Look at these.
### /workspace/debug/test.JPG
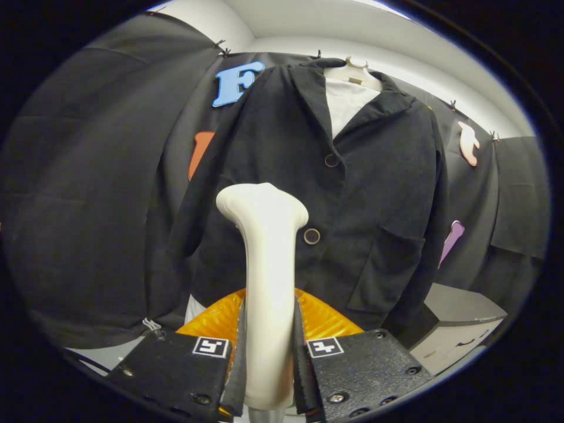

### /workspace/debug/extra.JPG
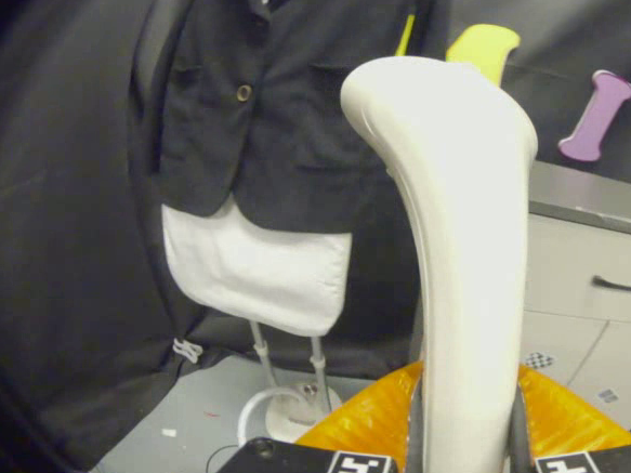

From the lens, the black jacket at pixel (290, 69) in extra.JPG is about 423 millimetres away.
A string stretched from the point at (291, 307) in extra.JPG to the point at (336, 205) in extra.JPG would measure 178 millimetres.
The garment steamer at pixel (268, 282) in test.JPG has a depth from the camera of 107 millimetres.
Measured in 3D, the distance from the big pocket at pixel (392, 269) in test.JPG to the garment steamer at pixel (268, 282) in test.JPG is 227 millimetres.
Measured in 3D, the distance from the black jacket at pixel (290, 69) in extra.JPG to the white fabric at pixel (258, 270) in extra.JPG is 313 millimetres.
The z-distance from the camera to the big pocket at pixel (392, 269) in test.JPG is 239 millimetres.
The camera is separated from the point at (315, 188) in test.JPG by 270 millimetres.
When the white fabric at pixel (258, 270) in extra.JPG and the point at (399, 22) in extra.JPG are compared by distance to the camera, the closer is the point at (399, 22) in extra.JPG.
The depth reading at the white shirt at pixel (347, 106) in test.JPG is 276 millimetres.
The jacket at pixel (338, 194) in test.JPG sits 263 millimetres from the camera.
